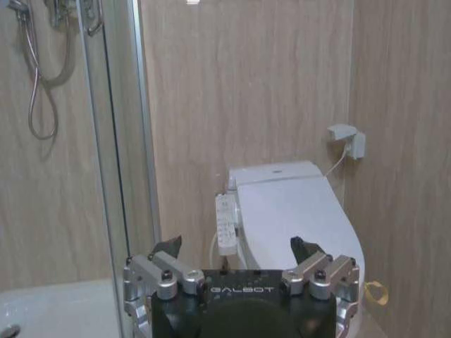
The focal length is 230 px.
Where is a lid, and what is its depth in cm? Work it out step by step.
Pixel: (282, 209)
Endpoints: (246, 240), (351, 227)
Apparent size = sqrt((351 - 246)^2 + (240 - 227)^2) = 106 px
Actual size ≈ 36.6 cm
Depth = focal length * actual size / apparent size = 230 * 36.6 / 106 = 79.4 cm
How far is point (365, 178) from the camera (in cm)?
115.5
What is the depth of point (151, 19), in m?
1.132
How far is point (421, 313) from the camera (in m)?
0.887
